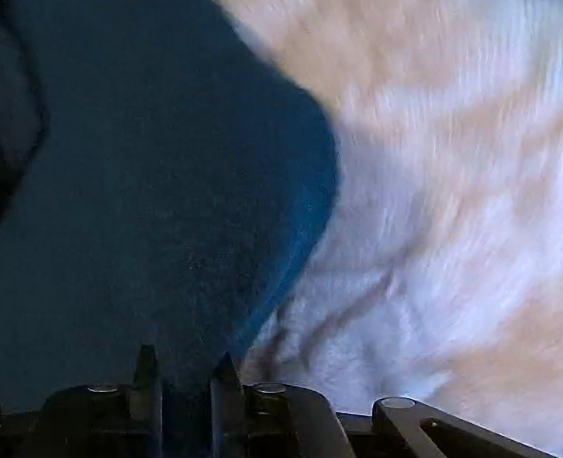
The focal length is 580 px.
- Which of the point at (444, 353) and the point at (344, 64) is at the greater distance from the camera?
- the point at (344, 64)
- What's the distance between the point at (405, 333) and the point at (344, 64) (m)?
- 0.120 m
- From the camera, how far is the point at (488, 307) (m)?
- 0.215 m
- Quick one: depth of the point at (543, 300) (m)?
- 0.208 m
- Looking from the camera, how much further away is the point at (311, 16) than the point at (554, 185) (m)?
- 0.056 m
